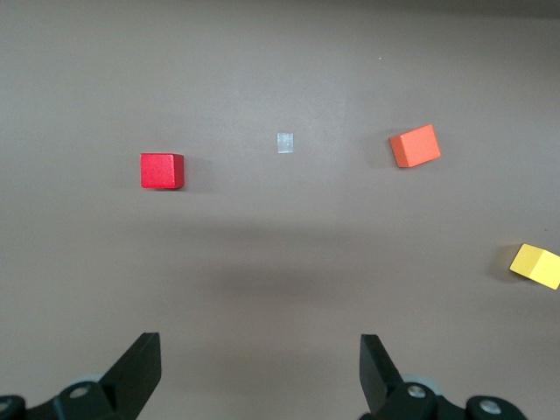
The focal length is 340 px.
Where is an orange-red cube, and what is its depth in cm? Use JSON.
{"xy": [415, 144], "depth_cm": 48.6}
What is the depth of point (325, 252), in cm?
55.9
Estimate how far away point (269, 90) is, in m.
0.52
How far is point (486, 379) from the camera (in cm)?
59.9
